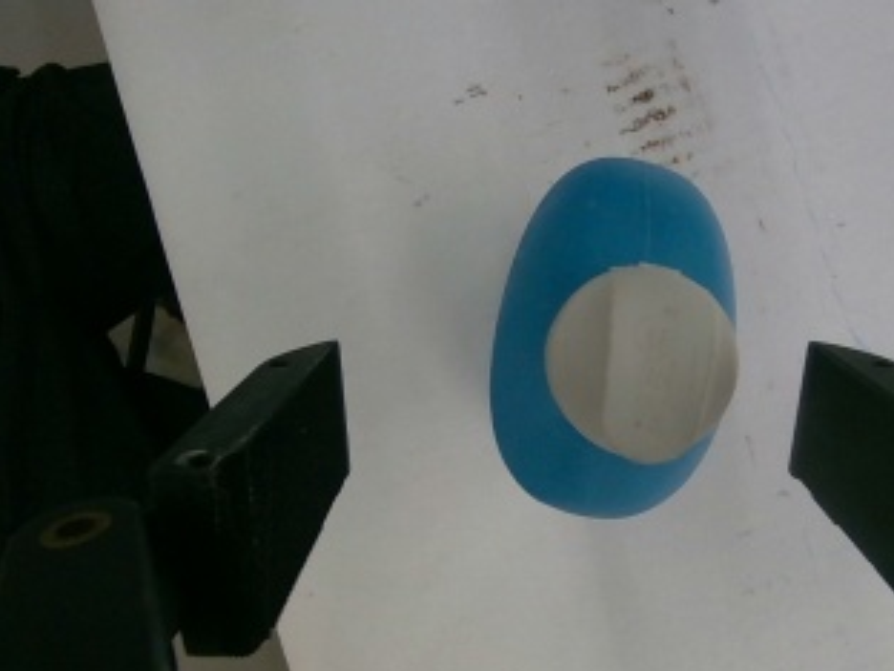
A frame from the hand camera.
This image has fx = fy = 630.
the cap breadth (cm) ... 3
